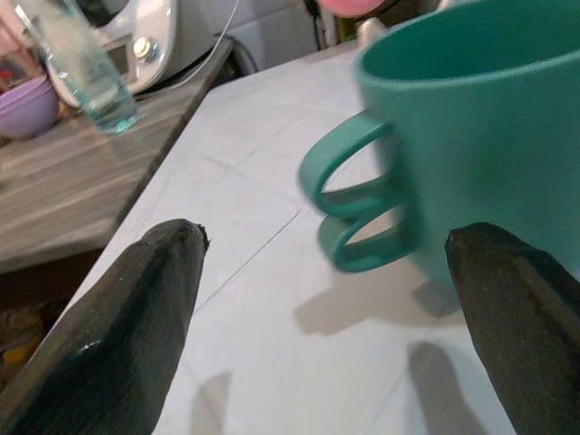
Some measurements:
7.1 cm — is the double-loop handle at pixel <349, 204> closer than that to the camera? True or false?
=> false
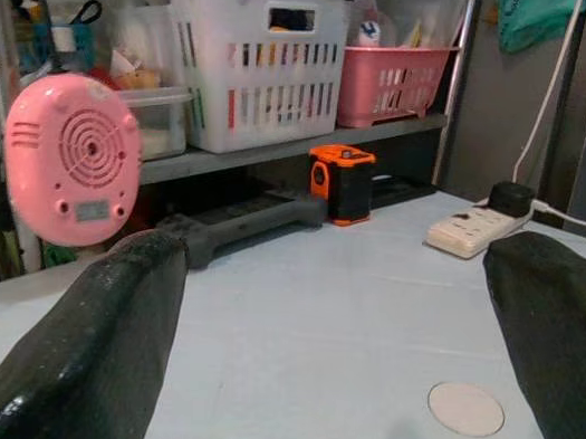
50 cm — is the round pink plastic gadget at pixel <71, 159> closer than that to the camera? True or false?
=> true
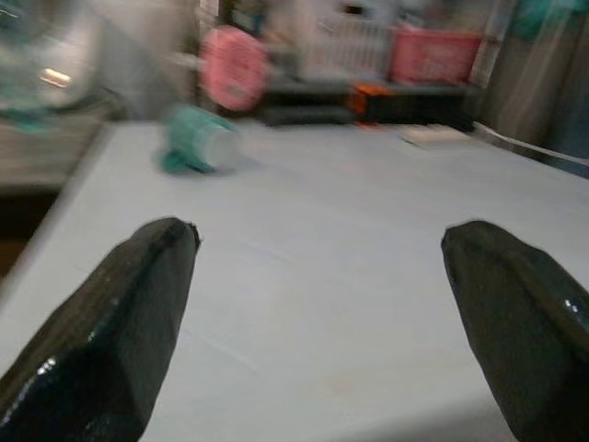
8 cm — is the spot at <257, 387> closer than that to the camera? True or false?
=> false
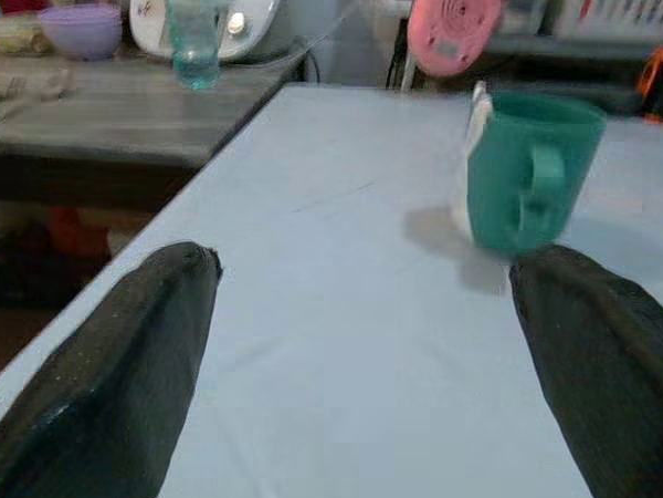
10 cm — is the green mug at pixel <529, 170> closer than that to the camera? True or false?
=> false
